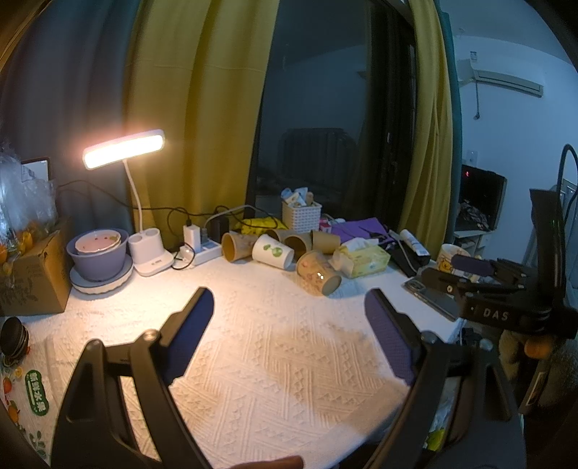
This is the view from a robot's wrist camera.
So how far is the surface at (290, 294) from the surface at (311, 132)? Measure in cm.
65.4 cm.

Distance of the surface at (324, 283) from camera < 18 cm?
No.

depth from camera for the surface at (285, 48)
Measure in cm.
59.6 cm.

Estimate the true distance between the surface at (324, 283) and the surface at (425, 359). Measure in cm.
35.7 cm.

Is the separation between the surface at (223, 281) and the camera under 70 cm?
Yes.

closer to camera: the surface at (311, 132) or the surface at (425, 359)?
The surface at (425, 359).

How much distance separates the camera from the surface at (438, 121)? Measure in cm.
88.1 cm.

